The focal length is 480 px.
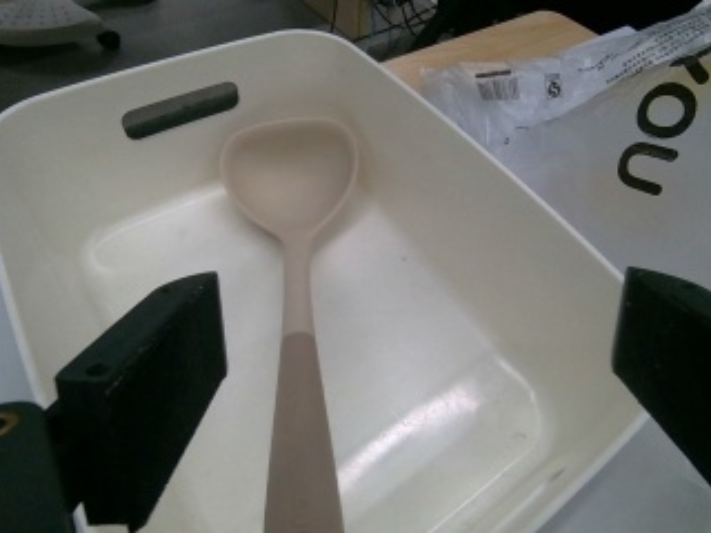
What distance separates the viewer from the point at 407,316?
283mm

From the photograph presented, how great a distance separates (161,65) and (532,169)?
26.8 cm

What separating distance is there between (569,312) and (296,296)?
12.7cm

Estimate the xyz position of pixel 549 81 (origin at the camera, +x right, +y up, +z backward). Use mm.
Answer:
(173, 164, -420)

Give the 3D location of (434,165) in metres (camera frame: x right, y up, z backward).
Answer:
(0.044, 0.056, -0.265)

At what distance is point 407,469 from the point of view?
232mm

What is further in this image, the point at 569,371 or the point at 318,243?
the point at 318,243

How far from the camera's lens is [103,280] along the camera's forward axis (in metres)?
0.287

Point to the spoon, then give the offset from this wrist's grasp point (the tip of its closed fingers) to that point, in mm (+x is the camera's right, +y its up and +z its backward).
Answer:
[289,185], offset (-56, 61, -205)

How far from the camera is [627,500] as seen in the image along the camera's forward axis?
0.752 ft

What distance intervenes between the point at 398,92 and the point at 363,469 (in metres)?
0.199

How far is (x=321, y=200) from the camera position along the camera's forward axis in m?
0.311

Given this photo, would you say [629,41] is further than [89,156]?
Yes

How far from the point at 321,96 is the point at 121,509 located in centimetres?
28.6

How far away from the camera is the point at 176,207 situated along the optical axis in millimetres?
323

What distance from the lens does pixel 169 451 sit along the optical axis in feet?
0.261

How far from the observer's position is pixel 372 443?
0.239 m

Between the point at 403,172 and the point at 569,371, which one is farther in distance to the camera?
the point at 403,172
